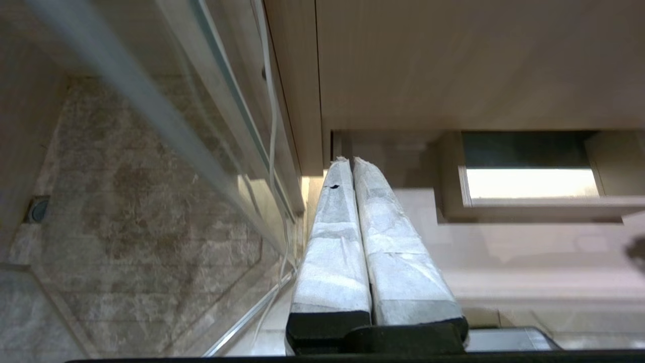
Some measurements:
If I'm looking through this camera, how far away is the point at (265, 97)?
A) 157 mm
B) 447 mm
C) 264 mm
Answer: B)
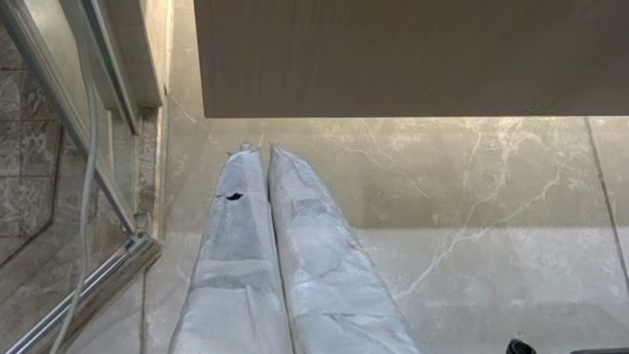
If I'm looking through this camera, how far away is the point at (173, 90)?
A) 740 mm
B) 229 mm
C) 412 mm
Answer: A)
